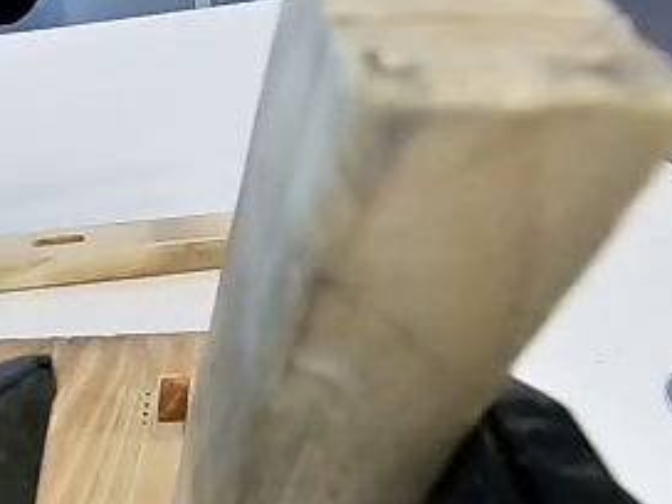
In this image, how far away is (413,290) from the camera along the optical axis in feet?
0.202

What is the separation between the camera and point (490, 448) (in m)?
0.071

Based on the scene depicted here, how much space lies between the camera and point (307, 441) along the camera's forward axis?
0.071m

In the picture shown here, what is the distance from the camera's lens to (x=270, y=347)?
0.065 meters

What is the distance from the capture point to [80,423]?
0.950 ft

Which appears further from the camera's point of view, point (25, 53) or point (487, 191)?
point (25, 53)

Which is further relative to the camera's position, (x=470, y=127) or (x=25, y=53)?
(x=25, y=53)

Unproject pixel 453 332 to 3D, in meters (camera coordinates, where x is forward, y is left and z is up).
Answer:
(0.065, -0.010, -0.007)

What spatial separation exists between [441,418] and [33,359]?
4.8 centimetres

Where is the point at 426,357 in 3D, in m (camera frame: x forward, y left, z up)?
(0.066, -0.008, -0.009)

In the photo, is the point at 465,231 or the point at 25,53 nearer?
the point at 465,231

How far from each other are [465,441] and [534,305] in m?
0.018

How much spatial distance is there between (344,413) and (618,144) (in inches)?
1.26

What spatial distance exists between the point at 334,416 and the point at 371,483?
0.011m

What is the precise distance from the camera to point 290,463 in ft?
0.238

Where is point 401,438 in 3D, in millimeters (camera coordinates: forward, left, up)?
(72, -6, -18)

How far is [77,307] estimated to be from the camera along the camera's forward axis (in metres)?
0.377

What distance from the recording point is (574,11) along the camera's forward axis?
6.5 centimetres

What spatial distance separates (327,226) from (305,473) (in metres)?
0.029

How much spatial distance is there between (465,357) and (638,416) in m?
0.290

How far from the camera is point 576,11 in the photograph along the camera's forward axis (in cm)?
6.6
